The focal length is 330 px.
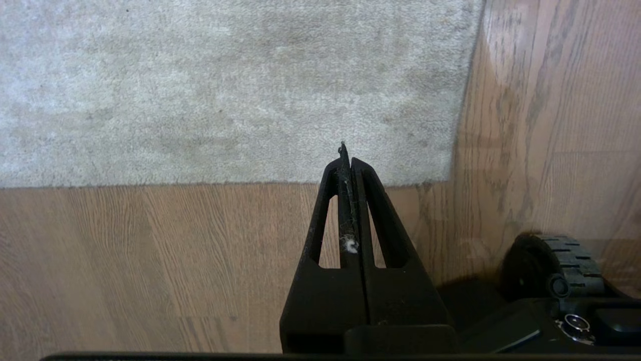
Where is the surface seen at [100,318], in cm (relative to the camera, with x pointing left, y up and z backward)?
(43.3, -26.3, -63.1)

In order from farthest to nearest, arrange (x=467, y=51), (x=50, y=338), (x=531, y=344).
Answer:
(x=50, y=338)
(x=467, y=51)
(x=531, y=344)

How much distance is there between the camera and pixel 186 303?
0.609 meters

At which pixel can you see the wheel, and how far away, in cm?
(555, 271), 44.6 cm

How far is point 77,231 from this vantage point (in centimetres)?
55.3

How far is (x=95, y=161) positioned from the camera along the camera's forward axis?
0.488 metres

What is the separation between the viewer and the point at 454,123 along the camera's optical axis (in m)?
0.454

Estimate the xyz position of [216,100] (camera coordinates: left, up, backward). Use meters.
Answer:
(0.145, 0.114, -0.446)

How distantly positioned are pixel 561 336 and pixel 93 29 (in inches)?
25.94

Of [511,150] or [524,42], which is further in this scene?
[511,150]

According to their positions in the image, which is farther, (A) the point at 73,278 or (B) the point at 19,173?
(A) the point at 73,278

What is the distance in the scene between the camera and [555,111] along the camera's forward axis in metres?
0.458

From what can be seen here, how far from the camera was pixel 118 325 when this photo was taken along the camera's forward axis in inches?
25.09

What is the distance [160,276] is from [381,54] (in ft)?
1.719

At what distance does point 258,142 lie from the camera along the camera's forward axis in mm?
470

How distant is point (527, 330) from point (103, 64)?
611 millimetres

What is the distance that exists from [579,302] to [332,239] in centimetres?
32.9

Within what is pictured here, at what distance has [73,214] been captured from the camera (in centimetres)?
53.9
